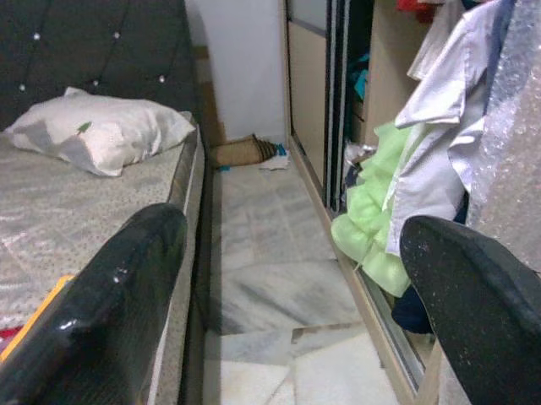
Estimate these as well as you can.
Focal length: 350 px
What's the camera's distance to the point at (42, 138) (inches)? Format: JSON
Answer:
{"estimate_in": 45.2}
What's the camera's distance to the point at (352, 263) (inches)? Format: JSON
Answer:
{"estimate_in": 42.6}
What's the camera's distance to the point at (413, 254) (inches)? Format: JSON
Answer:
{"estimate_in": 3.8}
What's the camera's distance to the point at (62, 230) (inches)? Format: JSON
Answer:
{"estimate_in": 31.3}
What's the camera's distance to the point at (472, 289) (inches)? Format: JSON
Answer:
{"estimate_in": 2.8}
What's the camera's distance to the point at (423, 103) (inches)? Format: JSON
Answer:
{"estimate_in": 23.4}
